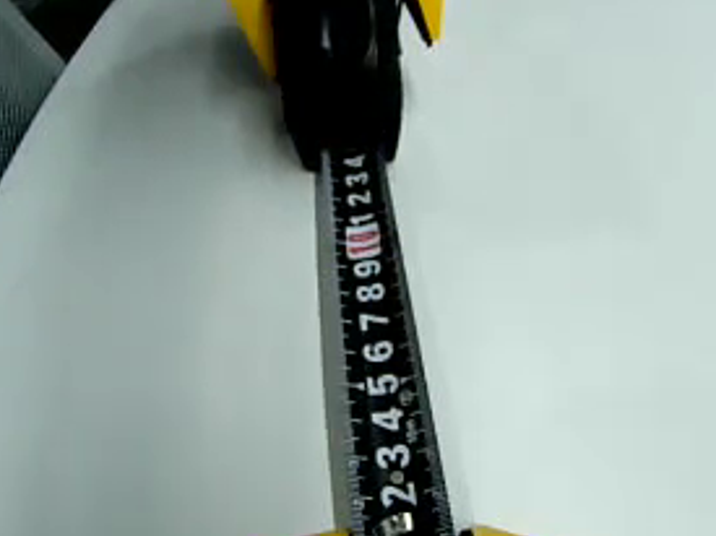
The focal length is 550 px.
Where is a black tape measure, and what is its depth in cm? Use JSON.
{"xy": [394, 469], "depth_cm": 12.6}
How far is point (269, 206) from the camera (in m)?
0.20
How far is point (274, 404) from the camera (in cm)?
14.7
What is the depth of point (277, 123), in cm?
22.5
